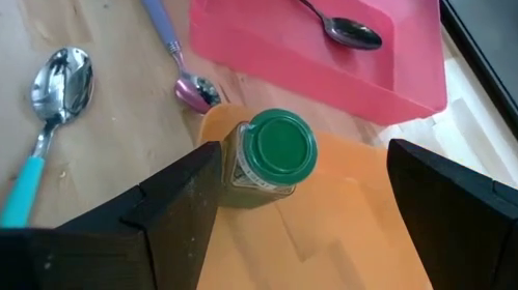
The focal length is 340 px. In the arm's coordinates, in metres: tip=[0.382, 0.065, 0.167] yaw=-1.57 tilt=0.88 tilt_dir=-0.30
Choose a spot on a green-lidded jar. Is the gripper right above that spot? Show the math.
Green-lidded jar: at (269, 154)
Spot straight below the gripper: (217, 223)
Offset right in the image ~ 0.007 m
Offset up in the image ~ 0.024 m
Image right, in the arm's axes = (cos(yaw), sin(yaw)) = (cos(-1.57), sin(-1.57)) = (0.001, -1.000)
Image up, in the arm's axes = (-sin(yaw), cos(yaw)) = (1.000, 0.001)
Move = offset right * image right + offset up * image up = 0.007 * (0.001, -1.000) + 0.024 * (1.000, 0.001) = (0.024, -0.007) m
Goal = tip + move = (0.382, 0.065) + (0.024, -0.007) = (0.406, 0.058) m
Distance to move = sqrt(0.024**2 + (-0.007)**2) = 0.025 m
Lined up (within 0.02 m)? 0.025 >= 0.02, so no
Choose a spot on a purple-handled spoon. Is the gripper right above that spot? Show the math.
Purple-handled spoon: at (195, 91)
Spot straight below the gripper: (217, 223)
Offset right in the image ~ -0.030 m
Offset up in the image ~ 0.101 m
Image right, in the arm's axes = (cos(yaw), sin(yaw)) = (cos(-1.57), sin(-1.57)) = (0.001, -1.000)
Image up, in the arm's axes = (-sin(yaw), cos(yaw)) = (1.000, 0.001)
Move = offset right * image right + offset up * image up = -0.030 * (0.001, -1.000) + 0.101 * (1.000, 0.001) = (0.101, 0.030) m
Goal = tip + move = (0.382, 0.065) + (0.101, 0.030) = (0.483, 0.095) m
Distance to move = sqrt(0.101**2 + 0.030**2) = 0.105 m
Lined up (within 0.02 m)? 0.105 >= 0.02, so no
